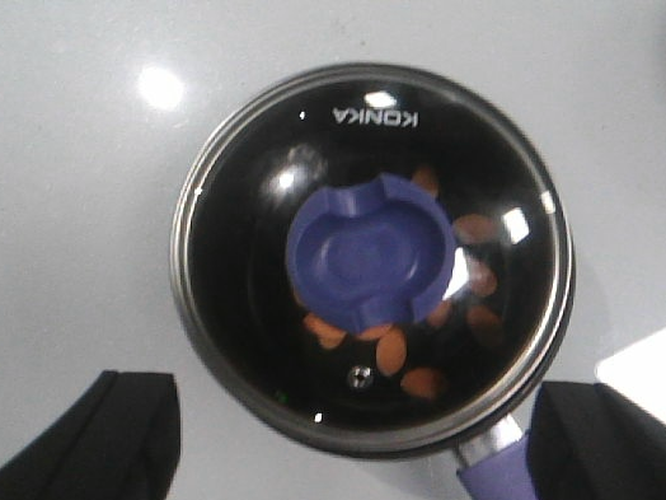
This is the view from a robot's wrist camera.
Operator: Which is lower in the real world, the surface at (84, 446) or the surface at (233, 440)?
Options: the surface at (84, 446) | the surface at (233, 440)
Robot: the surface at (233, 440)
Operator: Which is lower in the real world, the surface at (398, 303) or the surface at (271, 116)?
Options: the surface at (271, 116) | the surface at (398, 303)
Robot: the surface at (271, 116)
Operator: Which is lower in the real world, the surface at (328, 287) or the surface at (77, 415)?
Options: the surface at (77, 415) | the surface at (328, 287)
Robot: the surface at (328, 287)
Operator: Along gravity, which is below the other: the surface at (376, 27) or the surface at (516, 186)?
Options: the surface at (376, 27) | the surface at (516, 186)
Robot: the surface at (376, 27)
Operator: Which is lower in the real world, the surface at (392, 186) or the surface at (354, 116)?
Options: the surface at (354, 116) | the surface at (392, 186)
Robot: the surface at (354, 116)
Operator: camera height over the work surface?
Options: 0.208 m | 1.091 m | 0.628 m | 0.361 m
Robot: 0.361 m
